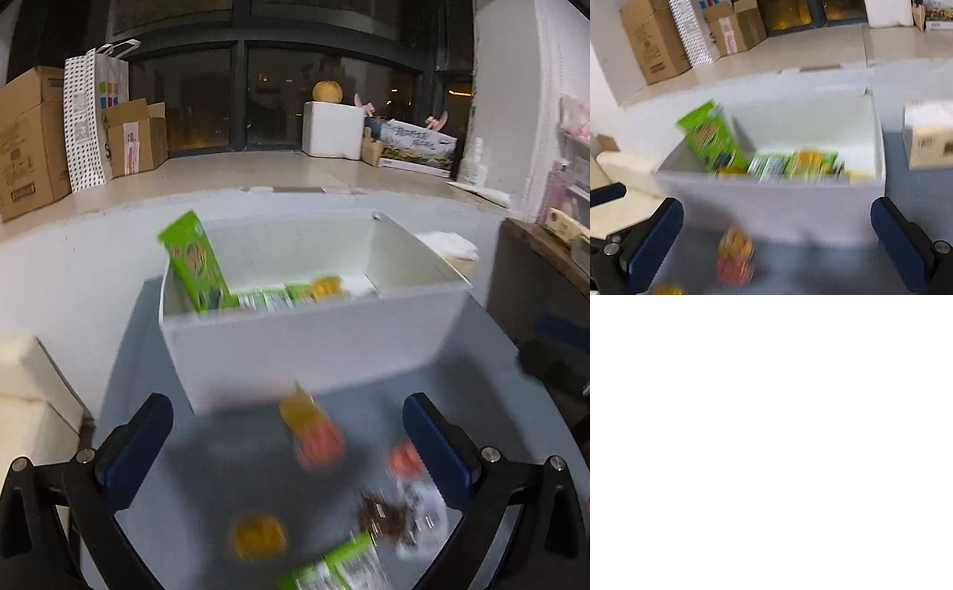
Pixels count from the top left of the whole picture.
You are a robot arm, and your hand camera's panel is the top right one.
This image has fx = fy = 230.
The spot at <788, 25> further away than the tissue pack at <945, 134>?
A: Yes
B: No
A
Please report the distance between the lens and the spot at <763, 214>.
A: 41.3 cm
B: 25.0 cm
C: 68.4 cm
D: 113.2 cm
B
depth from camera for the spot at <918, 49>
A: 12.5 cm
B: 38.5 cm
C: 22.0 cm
B
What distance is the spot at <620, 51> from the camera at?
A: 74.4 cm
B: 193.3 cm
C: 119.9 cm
A
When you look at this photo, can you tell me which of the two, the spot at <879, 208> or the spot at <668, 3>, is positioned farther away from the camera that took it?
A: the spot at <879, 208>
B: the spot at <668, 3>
B
